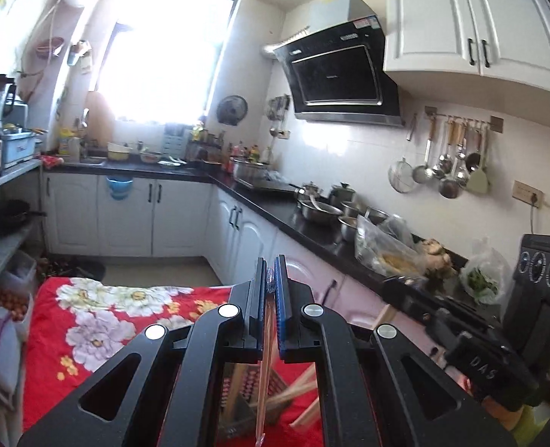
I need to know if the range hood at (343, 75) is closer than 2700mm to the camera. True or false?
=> True
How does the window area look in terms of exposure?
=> Overexposed and washed out
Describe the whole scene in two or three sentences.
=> This is a kitchen with white cabinets, a dark countertop full of pots and bags, and a black range hood on the wall. Utensils hang from a rail on the right, and a red floral cloth is spread out at the lower left. Black gripper fingers and part of another robot arm show in the foreground.
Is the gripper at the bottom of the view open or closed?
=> The gripper looks closed, with its two finger tips close together.
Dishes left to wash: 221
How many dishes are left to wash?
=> There are 221 dishes left to wash.
